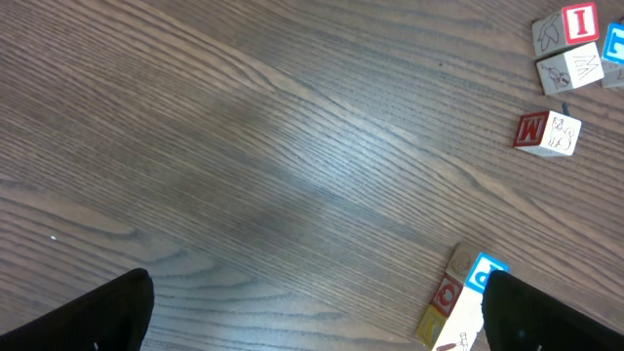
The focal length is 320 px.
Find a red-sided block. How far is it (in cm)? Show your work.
Location: (531, 126)
Endpoints: (527, 145), (535, 113)
Size in pixels = sqrt((535 - 527)^2 + (145 - 113)^2) = 33 px
Real size: about 2.8 cm
Distance = focal length * real size / size in pixels = 320 * 2.8 / 33 = 27.2 cm
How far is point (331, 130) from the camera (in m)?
0.262
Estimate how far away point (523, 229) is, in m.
0.288
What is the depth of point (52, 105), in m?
0.235
